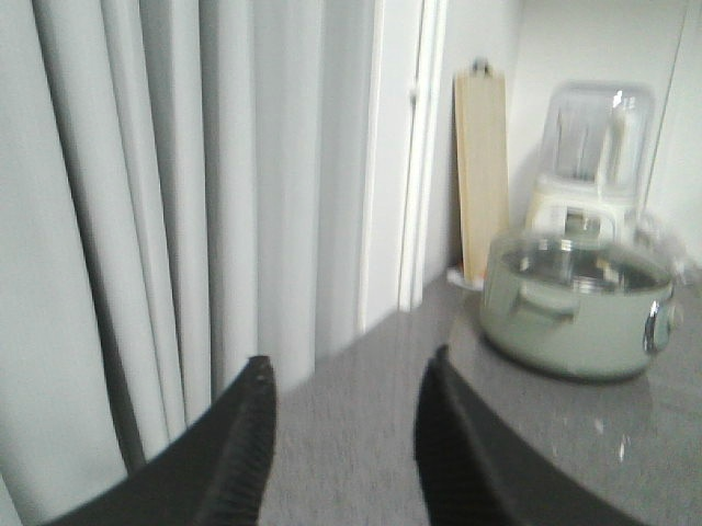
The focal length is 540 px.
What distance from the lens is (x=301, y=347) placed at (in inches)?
27.68

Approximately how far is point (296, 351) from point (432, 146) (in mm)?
401

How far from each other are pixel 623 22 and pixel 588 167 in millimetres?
356

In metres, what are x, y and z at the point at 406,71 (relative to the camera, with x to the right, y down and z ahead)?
(0.080, -0.247, 0.790)

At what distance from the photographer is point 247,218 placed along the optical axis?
0.562 meters

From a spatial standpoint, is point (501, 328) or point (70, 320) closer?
point (70, 320)

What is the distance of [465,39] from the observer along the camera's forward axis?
96.5 cm

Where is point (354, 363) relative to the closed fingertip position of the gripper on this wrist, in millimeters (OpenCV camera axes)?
(5, 131, 611)

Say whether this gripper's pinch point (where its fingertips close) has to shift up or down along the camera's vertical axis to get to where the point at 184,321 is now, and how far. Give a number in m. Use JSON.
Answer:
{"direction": "down", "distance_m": 0.046}

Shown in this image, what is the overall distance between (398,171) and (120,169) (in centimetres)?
48.5

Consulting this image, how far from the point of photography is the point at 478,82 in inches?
40.25

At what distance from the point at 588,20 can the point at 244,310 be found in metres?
1.051

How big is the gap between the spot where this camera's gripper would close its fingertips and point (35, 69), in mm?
347

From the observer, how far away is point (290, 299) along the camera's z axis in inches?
26.47

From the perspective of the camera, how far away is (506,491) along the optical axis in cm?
6.9

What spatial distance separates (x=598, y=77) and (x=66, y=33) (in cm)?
114.1

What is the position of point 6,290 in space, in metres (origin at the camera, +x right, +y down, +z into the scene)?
(-0.243, 0.035, 0.384)

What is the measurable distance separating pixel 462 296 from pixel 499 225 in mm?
268

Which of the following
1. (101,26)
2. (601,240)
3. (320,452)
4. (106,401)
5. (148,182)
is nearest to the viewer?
(101,26)

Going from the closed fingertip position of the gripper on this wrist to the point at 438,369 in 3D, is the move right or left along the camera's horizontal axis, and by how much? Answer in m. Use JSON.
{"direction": "right", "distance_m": 0.018}

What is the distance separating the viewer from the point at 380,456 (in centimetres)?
55.1

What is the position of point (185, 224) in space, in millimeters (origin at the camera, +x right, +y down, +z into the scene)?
(-154, -16, 504)

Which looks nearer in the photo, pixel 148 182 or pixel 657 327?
pixel 148 182

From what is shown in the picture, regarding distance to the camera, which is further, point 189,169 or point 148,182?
point 189,169

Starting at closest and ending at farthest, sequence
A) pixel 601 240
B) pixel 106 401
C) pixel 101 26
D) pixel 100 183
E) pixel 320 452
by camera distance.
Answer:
pixel 101 26 < pixel 100 183 < pixel 106 401 < pixel 320 452 < pixel 601 240

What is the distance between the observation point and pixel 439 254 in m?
1.041

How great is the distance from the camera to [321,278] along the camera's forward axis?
727 mm
